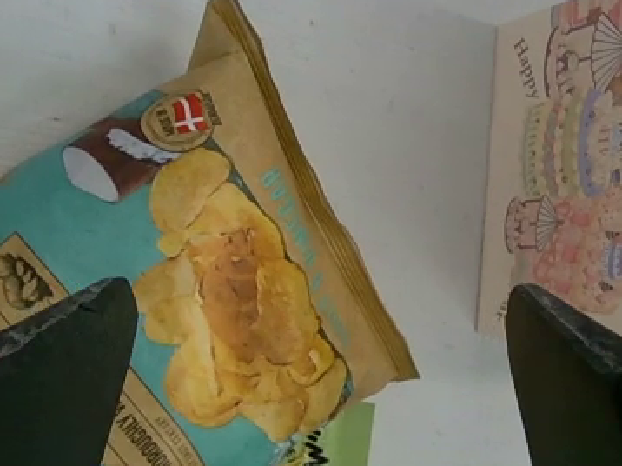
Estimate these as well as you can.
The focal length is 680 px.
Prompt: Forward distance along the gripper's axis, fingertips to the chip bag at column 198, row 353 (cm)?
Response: 4.0 cm

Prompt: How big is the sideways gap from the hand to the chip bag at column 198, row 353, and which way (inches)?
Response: 1.9 in left

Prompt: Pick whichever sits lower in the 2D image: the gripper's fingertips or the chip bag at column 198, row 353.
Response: the chip bag at column 198, row 353

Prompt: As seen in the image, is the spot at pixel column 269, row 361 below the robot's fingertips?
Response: yes

